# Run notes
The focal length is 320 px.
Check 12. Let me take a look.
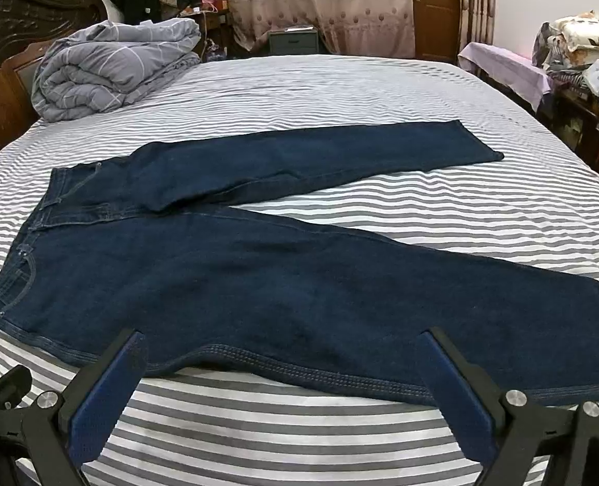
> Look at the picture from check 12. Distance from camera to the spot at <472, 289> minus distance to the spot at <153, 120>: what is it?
-42.4 cm
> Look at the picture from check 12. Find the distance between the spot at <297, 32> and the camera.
272.3 cm
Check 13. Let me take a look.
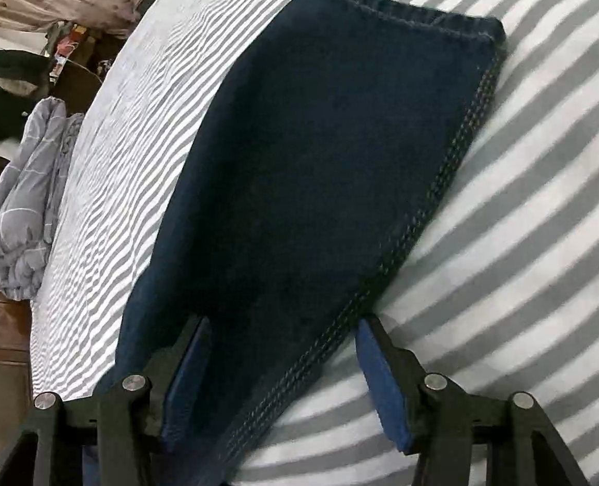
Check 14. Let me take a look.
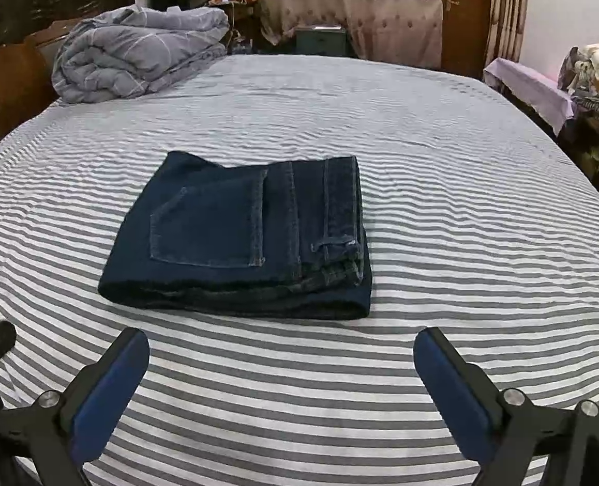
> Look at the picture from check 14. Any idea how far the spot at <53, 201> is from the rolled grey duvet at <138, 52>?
63.7 cm
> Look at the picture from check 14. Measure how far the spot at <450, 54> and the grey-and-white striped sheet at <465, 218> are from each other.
352.0 cm
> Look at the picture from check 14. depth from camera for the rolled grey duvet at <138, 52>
80.3 cm
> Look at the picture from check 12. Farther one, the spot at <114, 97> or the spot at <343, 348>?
The spot at <114, 97>
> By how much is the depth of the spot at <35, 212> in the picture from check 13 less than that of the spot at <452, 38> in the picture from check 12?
207.2 cm
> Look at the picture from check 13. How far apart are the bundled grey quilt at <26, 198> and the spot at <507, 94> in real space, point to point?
120.1 cm
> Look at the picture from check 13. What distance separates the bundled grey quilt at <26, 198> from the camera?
77.3 cm
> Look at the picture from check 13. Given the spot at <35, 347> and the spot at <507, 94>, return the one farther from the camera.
The spot at <35, 347>
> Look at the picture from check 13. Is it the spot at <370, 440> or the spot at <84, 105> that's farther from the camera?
The spot at <84, 105>
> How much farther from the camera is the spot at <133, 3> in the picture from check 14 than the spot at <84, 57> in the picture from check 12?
64.8 cm
